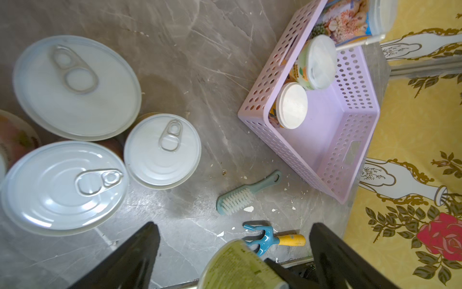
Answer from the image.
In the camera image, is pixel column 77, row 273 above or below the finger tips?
Below
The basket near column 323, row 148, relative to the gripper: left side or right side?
Right
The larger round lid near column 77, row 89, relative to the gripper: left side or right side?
Left
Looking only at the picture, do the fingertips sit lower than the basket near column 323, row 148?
Yes
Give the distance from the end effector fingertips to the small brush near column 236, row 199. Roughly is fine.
8 inches
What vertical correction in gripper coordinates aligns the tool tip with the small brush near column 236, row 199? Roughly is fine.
Down 5 inches
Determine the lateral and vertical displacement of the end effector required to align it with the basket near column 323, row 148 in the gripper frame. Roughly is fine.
Right 10 inches / down 5 inches
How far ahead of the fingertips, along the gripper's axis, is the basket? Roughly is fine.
13 inches
